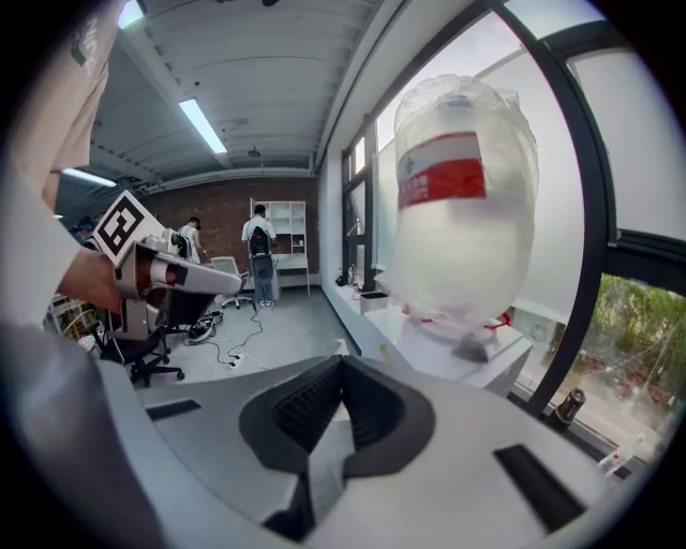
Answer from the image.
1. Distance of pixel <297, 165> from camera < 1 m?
no
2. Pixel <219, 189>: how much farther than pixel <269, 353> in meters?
1.23 m
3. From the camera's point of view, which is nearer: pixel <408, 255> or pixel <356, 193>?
pixel <408, 255>
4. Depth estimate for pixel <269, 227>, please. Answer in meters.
2.36 m
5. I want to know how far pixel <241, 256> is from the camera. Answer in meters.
3.07 m
